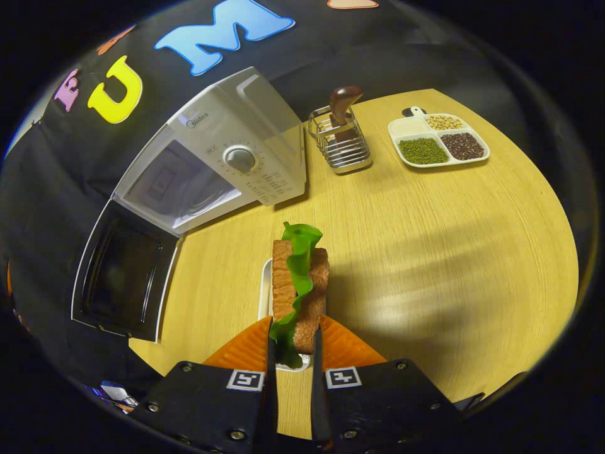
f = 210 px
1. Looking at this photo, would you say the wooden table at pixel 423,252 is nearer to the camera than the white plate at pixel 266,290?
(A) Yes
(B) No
A
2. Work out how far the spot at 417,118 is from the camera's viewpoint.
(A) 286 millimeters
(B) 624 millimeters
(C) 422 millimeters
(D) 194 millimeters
A
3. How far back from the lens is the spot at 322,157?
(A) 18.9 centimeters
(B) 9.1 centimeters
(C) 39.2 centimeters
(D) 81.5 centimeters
C
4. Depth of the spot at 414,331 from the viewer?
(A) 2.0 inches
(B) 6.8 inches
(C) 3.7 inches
B
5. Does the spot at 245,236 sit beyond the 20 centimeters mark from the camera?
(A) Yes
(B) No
A
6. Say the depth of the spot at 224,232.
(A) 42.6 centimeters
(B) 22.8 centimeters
A
